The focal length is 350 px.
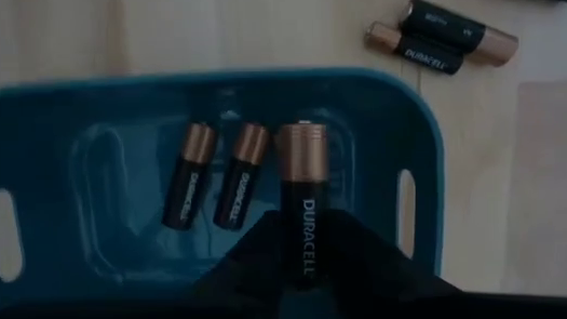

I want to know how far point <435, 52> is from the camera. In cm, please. Roughly 15.9 centimeters from the viewpoint.
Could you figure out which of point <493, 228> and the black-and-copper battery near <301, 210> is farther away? My answer is point <493, 228>.
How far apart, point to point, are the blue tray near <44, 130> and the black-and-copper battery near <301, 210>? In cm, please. Around 10.9 centimeters, point to point.
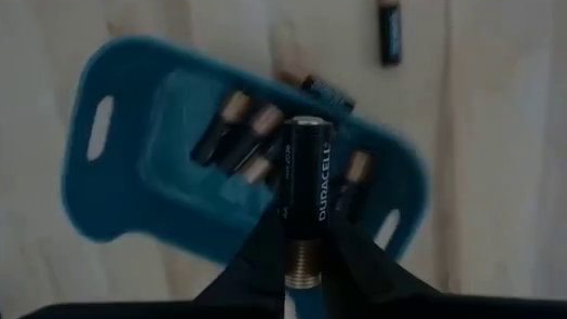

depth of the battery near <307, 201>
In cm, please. About 8.8 centimeters.
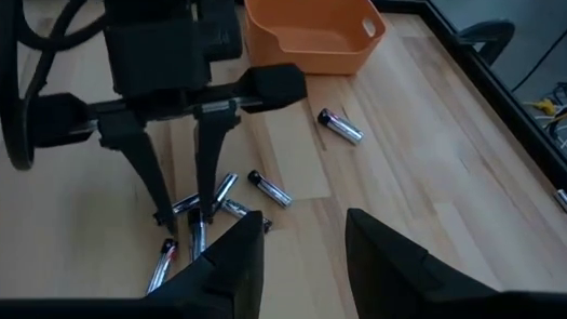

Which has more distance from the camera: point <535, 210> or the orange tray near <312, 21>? The farther one is the orange tray near <312, 21>.
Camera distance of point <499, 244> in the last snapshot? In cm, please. Maybe 32.6 centimeters.
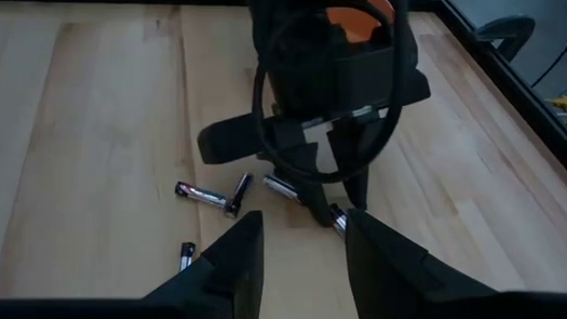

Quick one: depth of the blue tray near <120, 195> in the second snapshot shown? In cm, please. It's roughly 18.7 centimeters from the lens.
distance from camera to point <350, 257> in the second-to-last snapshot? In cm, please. Looks like 9.5 centimeters.
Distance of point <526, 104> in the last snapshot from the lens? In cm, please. I'd estimate 43.2 centimeters.
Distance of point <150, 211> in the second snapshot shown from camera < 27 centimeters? Yes.
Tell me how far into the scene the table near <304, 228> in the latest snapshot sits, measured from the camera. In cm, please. Approximately 28.9 centimeters.
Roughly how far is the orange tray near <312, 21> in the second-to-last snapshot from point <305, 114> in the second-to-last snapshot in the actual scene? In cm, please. Roughly 16.0 centimeters.
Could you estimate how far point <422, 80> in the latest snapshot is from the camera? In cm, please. Depth: 29.1 centimeters.
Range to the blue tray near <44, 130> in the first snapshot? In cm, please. Roughly 13.3 centimeters.
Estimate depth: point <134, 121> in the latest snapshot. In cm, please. 32.3 centimeters or so.
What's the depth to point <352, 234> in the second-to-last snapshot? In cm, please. About 9.4 centimeters from the camera.
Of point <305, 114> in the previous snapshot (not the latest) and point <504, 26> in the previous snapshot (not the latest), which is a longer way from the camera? Point <504, 26> in the previous snapshot (not the latest) lies farther out.
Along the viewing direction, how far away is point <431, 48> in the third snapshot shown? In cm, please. 51.3 centimeters from the camera.
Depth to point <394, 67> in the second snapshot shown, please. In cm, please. That's 18.9 centimeters.
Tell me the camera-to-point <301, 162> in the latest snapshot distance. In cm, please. It's 25.8 centimeters away.
